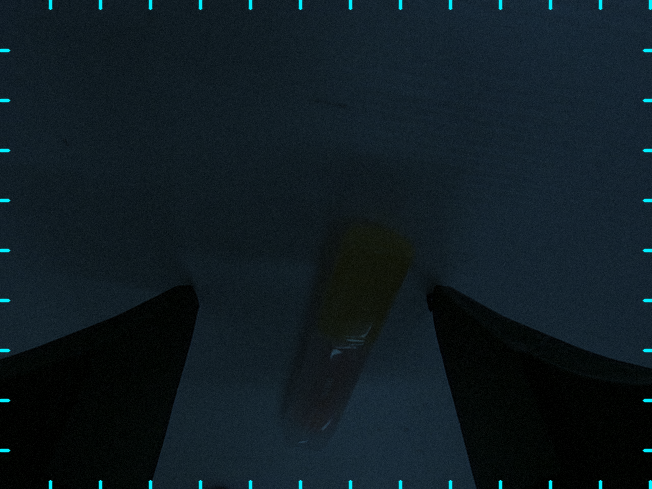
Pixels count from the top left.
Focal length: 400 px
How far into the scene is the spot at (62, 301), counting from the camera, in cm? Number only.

15.0

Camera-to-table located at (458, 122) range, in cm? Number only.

11.5

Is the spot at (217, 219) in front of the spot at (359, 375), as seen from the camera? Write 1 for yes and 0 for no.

1

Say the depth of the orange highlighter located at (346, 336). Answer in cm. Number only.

13.9

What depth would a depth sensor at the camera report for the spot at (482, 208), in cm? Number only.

13.0

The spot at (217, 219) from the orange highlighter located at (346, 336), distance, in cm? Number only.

5.9

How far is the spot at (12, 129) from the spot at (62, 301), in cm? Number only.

6.5

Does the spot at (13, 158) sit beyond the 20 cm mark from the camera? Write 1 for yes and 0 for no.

0

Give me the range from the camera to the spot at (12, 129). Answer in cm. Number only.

11.6

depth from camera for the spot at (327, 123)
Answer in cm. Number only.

11.5

